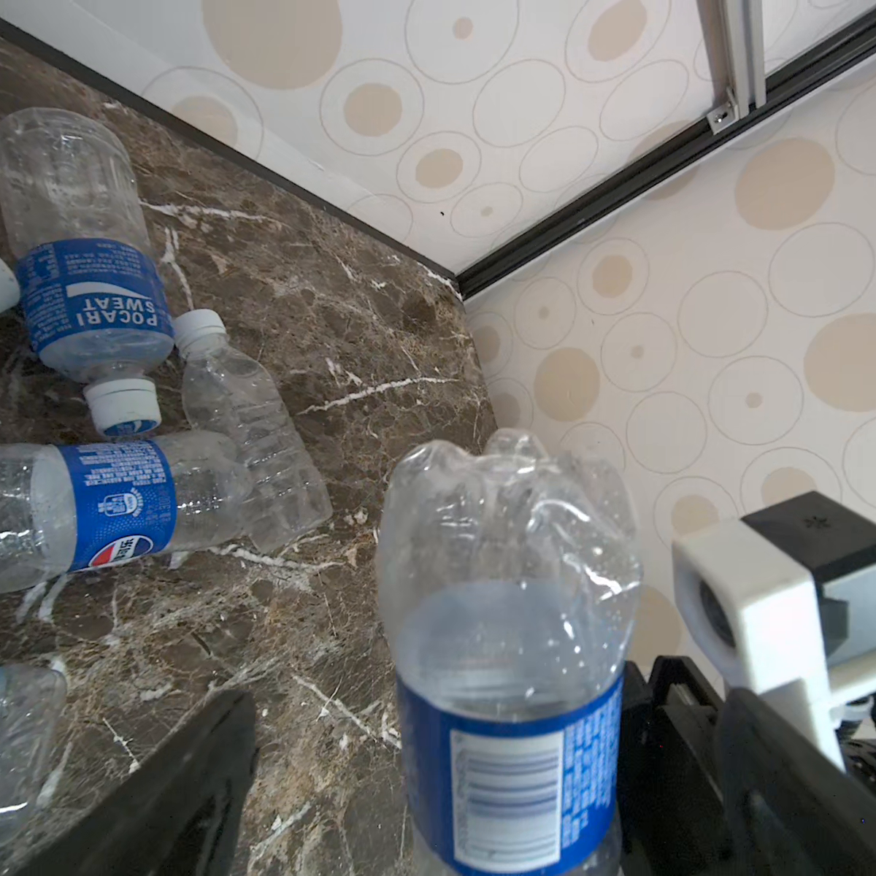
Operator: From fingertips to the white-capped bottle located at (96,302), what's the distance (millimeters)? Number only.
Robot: 274
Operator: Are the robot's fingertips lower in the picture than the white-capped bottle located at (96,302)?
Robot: yes
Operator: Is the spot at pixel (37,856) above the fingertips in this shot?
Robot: no
